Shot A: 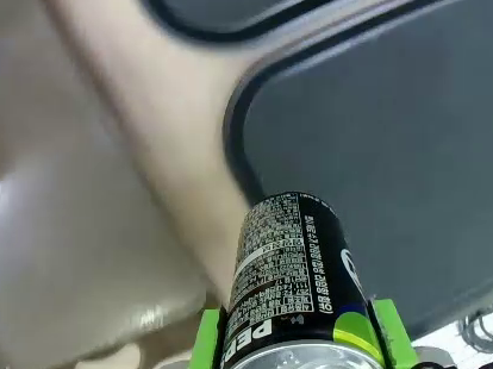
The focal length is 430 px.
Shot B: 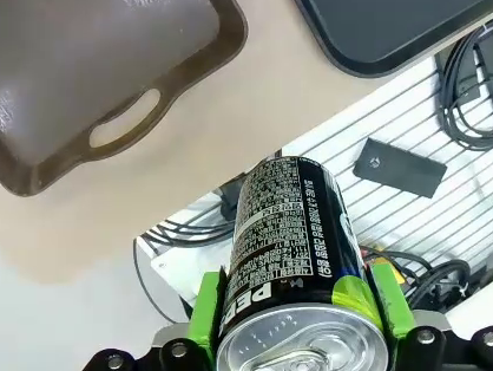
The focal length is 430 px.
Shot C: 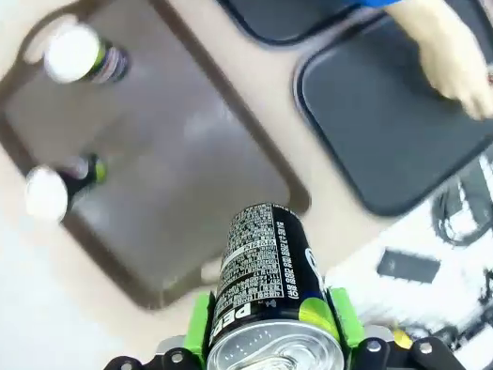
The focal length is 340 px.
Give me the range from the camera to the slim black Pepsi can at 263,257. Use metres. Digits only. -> 0.139
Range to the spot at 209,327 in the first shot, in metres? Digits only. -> 0.132
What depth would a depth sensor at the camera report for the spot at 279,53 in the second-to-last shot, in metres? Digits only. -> 0.384
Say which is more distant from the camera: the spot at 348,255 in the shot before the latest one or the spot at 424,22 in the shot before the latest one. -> spot at 424,22 in the shot before the latest one
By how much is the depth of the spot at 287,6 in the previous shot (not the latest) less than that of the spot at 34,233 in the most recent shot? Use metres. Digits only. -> 0.061
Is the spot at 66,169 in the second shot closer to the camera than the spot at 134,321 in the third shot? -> yes
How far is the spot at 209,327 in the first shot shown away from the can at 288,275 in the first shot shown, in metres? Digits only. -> 0.031
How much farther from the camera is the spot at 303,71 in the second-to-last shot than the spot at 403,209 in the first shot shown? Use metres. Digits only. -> 0.085
